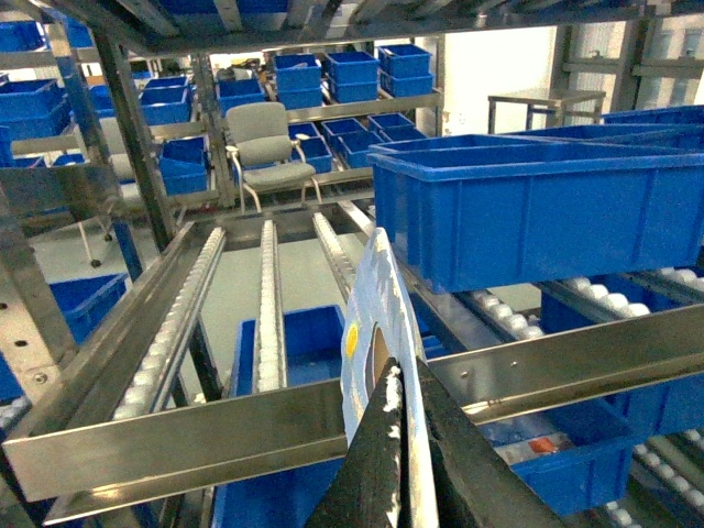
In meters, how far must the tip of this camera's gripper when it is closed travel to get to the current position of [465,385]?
0.437

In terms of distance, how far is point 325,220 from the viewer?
1.377 m

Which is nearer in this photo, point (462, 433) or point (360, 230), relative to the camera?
point (462, 433)

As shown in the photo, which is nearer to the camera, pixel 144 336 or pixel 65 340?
pixel 65 340

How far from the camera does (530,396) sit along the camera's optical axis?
526 millimetres

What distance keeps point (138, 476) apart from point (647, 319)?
1.927 feet

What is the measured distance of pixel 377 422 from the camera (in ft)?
0.246

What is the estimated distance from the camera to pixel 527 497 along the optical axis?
0.062 metres

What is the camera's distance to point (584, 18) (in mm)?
1312

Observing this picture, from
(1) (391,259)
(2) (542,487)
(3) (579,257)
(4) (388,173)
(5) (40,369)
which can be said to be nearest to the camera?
(1) (391,259)

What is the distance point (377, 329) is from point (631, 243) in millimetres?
614

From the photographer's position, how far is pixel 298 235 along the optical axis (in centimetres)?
148.2

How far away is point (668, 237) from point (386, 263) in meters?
0.654

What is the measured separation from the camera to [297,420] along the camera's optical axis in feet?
1.538

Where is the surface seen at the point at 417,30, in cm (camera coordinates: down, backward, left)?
(-60.0, -109.7, -13.5)

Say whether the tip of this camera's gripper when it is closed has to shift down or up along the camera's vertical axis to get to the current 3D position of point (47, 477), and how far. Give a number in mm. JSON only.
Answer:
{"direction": "down", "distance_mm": 177}

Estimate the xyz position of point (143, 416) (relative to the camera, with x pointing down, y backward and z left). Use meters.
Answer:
(0.146, -0.445, 0.221)

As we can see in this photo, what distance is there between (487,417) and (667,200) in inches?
15.57

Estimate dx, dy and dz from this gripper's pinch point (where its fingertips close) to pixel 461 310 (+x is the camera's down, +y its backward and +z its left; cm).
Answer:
(3.7, -57.6, -14.1)

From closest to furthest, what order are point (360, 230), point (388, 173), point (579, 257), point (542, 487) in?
1. point (579, 257)
2. point (388, 173)
3. point (542, 487)
4. point (360, 230)

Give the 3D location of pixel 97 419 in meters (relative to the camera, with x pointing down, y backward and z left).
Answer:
(0.167, -0.494, 0.298)

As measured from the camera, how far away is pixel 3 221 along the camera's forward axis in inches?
18.01

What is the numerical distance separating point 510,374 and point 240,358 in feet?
3.502

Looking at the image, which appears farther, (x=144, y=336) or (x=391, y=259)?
(x=144, y=336)

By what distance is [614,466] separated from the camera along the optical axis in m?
0.940

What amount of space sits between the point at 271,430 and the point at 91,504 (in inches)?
7.35

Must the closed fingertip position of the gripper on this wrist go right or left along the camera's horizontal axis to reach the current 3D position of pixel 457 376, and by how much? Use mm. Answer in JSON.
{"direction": "right", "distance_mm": 98}
